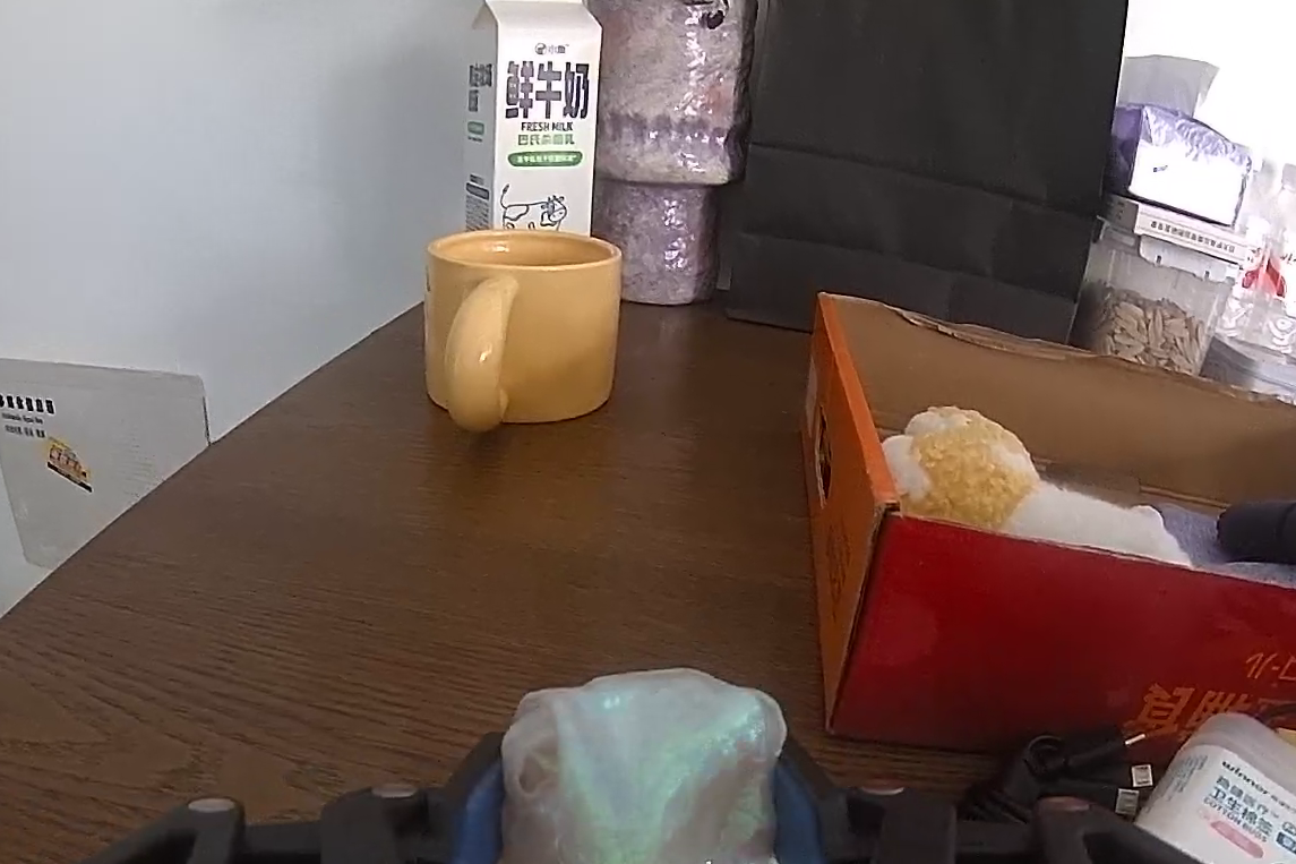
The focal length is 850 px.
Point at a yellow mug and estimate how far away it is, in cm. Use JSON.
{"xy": [523, 308], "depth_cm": 35.9}
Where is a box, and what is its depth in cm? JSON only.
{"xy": [535, 42], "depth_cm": 46.9}
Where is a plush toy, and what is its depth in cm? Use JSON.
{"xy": [958, 467], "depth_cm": 25.2}
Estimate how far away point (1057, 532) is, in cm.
23.8
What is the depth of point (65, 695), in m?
0.21
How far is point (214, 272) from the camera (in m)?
0.76
